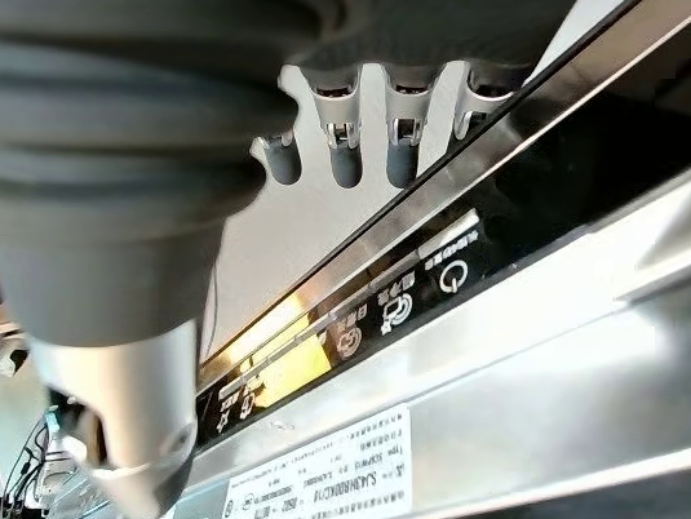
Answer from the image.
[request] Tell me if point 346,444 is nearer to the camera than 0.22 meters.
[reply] yes
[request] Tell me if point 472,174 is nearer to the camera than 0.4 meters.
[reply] yes
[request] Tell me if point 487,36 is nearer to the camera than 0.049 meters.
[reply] no
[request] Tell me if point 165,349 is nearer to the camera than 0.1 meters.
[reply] yes
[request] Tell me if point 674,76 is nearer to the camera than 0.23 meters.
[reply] yes
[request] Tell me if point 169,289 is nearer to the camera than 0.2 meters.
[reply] yes
